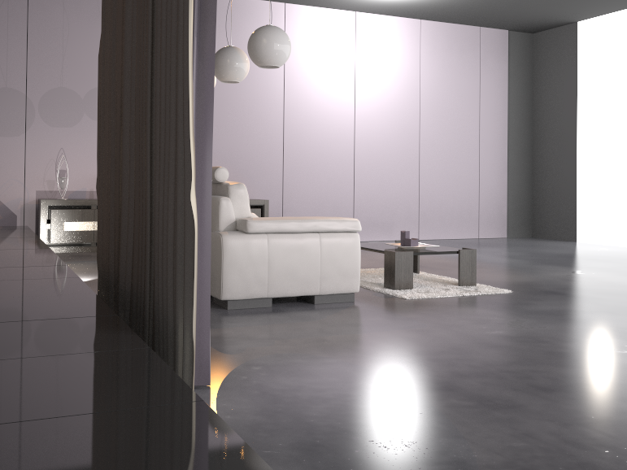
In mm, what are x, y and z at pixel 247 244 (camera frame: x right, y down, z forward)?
(-391, 54, 4294)

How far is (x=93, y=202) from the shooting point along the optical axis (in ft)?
24.9

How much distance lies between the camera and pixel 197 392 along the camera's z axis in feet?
8.65

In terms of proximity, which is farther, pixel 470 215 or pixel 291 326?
pixel 470 215

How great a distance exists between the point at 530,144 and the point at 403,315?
7.10m

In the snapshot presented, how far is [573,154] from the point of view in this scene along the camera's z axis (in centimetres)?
986

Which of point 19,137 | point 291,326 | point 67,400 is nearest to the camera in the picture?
point 67,400

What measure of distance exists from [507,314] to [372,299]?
89 cm

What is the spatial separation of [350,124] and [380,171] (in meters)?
0.75

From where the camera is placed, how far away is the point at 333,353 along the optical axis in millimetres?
3262

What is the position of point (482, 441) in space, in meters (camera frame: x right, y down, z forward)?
(0.50, 0.60, 2.19)

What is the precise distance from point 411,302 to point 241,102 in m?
4.70

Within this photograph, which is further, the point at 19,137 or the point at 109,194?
the point at 19,137

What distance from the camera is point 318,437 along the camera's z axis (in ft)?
7.21

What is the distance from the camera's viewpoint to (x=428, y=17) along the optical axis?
9482 mm

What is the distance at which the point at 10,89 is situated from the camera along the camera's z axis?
24.7ft

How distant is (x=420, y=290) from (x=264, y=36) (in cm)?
206

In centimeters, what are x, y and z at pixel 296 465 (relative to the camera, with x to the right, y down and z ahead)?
(-5, 61, 199)

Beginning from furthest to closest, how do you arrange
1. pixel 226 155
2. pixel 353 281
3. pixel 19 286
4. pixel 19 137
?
pixel 226 155
pixel 19 137
pixel 353 281
pixel 19 286

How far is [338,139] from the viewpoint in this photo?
921cm

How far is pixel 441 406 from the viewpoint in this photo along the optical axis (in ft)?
8.25

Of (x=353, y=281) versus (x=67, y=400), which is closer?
(x=67, y=400)

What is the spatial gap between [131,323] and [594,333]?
2327 millimetres
